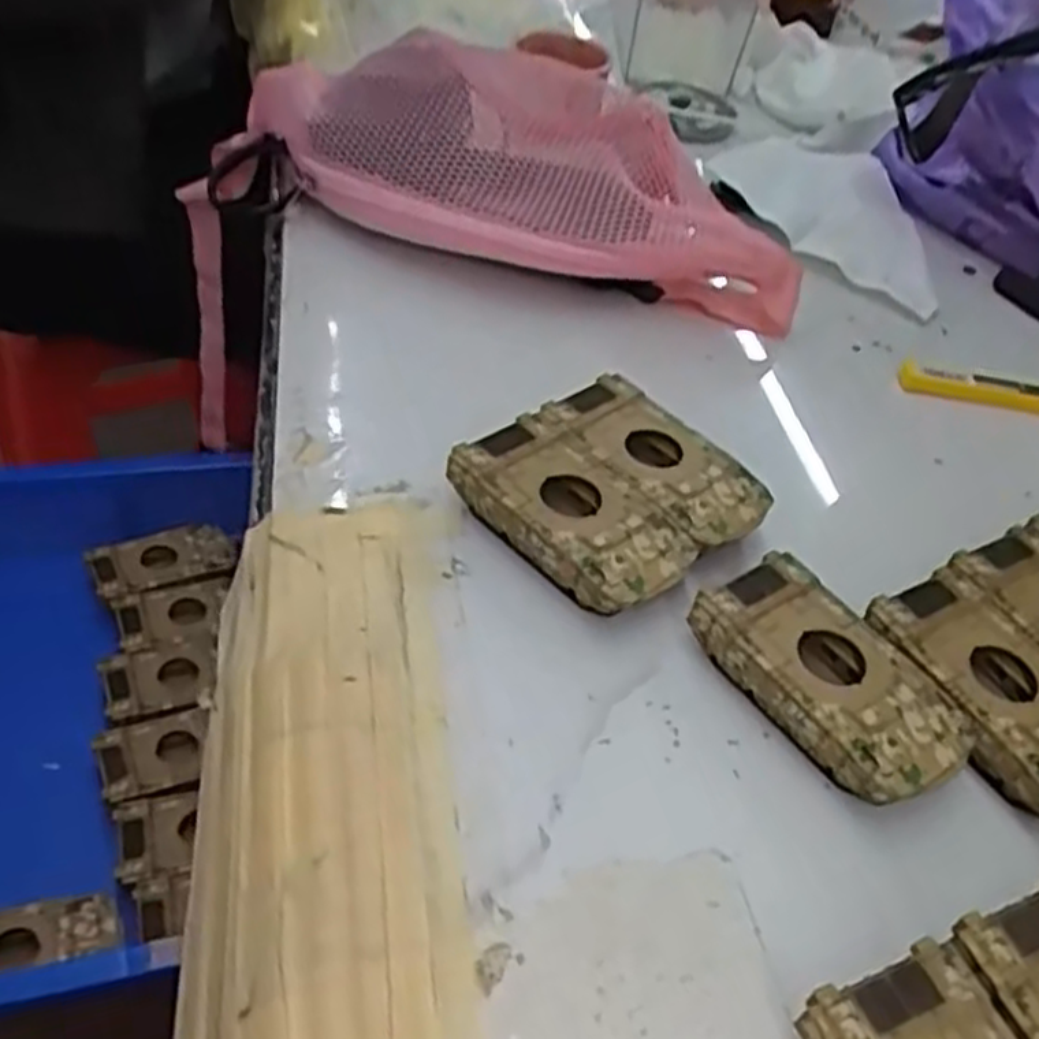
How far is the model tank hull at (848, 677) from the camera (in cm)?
35.3
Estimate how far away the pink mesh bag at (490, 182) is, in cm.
54.6
